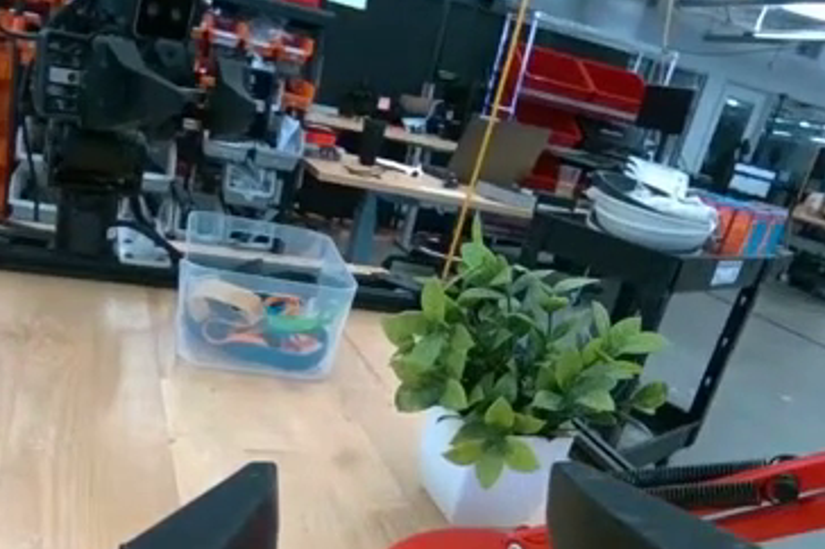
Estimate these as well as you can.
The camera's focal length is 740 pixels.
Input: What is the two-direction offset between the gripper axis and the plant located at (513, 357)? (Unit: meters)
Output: right by 0.082 meters, down by 0.080 meters
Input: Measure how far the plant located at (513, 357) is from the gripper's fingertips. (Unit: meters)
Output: 0.302 meters
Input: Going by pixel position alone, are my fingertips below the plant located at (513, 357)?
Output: yes
